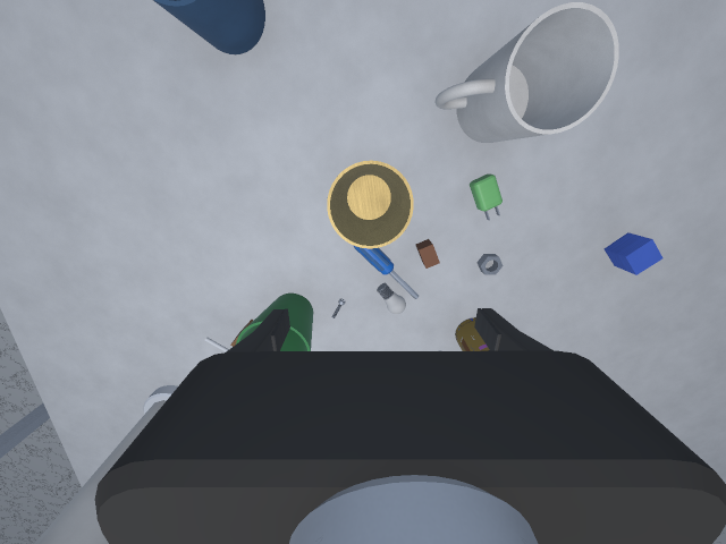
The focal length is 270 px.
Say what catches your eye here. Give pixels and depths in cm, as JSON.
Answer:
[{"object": "nut", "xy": [491, 269], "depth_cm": 37.1}, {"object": "mug", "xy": [540, 77], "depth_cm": 27.1}, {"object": "cup", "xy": [370, 204], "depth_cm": 34.2}, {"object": "bolt", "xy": [338, 307], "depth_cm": 39.4}, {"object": "charger", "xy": [486, 194], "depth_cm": 31.9}, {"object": "block", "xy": [428, 253], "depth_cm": 34.3}]

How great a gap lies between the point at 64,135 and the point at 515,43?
18.58 inches

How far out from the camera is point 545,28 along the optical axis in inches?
8.41

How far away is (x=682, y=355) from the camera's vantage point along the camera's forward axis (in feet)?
1.415

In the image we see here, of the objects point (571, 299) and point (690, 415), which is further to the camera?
point (690, 415)

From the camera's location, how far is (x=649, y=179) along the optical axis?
0.333 metres

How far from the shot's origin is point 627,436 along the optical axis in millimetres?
64

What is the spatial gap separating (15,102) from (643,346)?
887 millimetres

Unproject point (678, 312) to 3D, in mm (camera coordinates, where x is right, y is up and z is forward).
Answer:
(464, -59, 402)

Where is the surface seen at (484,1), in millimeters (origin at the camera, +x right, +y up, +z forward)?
(121, 268, 271)

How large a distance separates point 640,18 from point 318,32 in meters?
0.325

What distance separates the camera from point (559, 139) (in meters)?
0.317

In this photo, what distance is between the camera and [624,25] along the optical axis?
0.278 meters

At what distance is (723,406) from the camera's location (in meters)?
0.471

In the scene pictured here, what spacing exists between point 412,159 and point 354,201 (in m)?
0.085

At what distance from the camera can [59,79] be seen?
0.298 metres

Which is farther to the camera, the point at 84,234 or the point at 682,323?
the point at 682,323
